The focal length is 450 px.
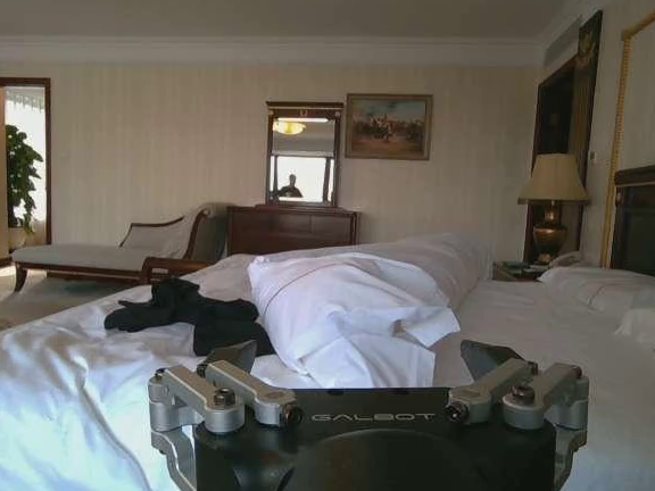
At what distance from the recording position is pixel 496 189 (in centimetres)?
409.8

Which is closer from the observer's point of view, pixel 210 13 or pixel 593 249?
pixel 593 249

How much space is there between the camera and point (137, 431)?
73.7 centimetres

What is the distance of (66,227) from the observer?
4.66 metres

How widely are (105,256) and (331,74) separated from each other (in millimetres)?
2637

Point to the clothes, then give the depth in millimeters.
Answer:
(184, 315), 1069 millimeters

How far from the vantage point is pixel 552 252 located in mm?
2852

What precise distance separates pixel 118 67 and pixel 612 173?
4384mm

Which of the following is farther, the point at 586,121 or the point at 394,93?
the point at 394,93

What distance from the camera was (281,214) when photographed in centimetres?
391.3

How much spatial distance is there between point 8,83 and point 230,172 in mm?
2494

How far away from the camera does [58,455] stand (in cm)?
72.1

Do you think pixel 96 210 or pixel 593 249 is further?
pixel 96 210

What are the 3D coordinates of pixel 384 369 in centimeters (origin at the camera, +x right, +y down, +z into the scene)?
(9.6, 20.9, 75.1)

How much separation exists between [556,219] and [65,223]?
4556 mm

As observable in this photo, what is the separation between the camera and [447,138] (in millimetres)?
4123

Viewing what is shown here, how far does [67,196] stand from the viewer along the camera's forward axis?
462.5cm

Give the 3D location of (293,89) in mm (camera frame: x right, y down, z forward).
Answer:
(-321, -1489, 4266)
